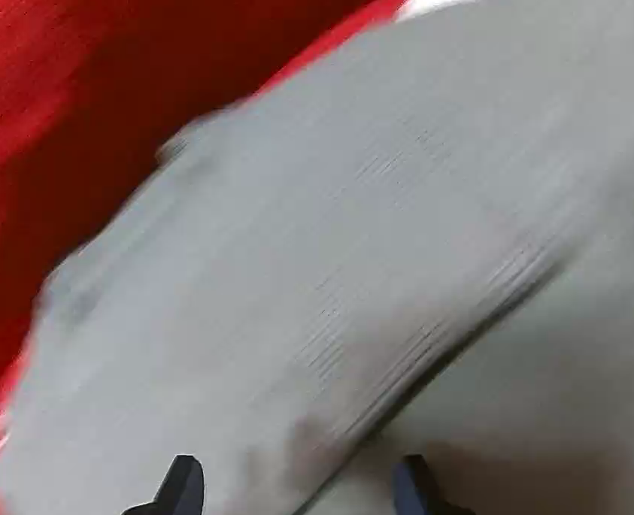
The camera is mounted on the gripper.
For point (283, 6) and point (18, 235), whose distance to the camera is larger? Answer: Point (18, 235).
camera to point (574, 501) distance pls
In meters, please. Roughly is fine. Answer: Around 0.10 m.
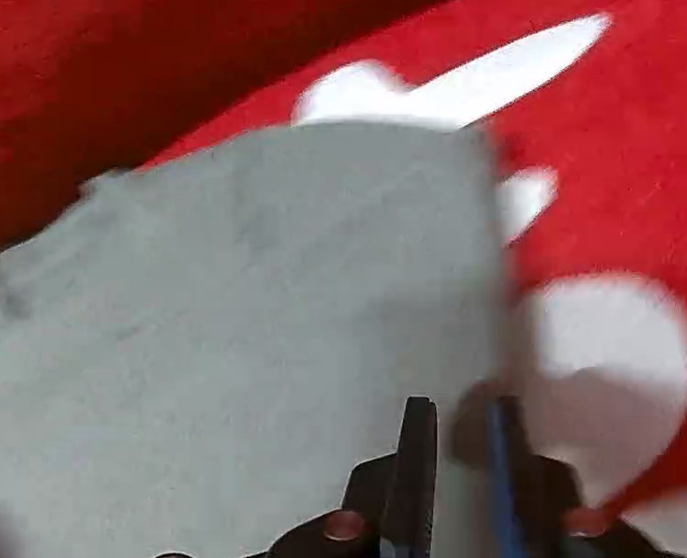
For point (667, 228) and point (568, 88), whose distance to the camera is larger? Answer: Point (568, 88).
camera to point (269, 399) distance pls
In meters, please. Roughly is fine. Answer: Around 0.17 m.
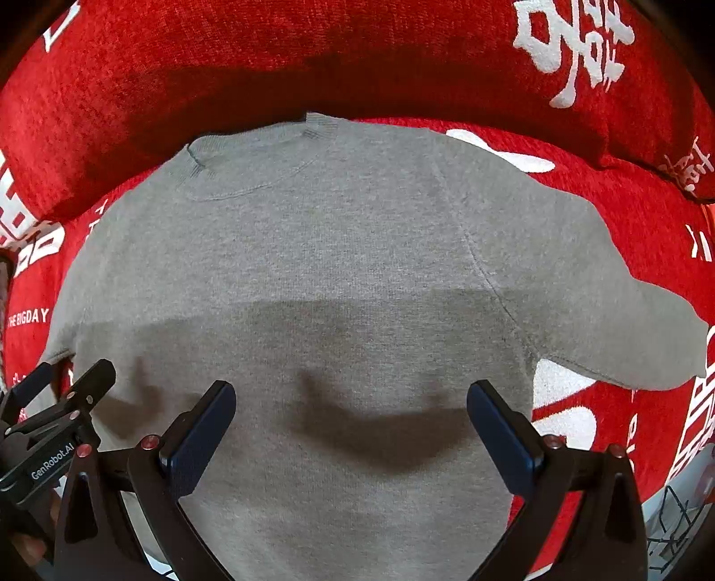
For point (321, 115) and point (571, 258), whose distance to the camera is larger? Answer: Point (321, 115).
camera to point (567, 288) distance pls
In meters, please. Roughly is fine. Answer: Around 0.16 m.
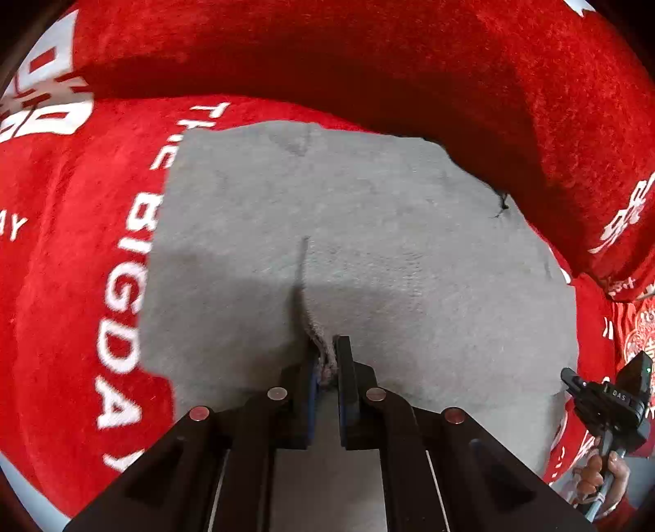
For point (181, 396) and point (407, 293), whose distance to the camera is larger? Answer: Point (407, 293).
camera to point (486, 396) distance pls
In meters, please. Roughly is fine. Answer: Around 0.15 m.
